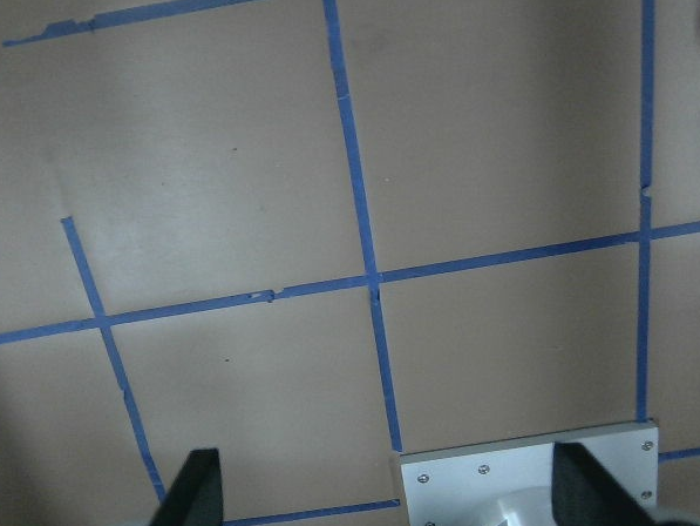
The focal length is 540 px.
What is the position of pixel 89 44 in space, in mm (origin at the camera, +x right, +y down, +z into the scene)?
(-197, -166, 406)

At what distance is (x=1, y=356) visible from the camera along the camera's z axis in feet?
1.622

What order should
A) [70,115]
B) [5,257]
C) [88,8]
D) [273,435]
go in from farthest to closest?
[273,435]
[5,257]
[70,115]
[88,8]

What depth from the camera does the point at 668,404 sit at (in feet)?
1.731

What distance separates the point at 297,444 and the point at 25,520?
0.301 m

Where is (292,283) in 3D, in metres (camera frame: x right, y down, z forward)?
(-0.051, 0.018, 0.476)

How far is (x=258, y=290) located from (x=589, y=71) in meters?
0.323

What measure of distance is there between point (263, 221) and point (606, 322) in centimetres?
32.2

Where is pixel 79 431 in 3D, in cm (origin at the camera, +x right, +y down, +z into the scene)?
(-26.3, 16.3, 52.4)

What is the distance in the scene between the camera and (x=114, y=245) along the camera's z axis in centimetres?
46.1

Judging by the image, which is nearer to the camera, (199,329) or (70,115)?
(70,115)

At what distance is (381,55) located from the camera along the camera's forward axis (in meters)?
0.414

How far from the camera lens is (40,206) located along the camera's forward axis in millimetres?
447

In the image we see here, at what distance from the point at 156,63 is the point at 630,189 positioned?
1.297 ft

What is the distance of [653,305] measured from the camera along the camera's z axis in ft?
1.611

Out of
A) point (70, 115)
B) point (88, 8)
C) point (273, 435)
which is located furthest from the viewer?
point (273, 435)

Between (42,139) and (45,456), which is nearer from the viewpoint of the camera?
(42,139)

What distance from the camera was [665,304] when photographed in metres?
0.491

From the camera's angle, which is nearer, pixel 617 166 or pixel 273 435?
pixel 617 166

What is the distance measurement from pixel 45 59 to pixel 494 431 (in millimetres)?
508

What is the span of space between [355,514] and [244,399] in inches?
6.96

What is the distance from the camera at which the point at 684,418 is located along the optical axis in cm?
53.4

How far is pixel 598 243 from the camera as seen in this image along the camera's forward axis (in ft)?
1.541
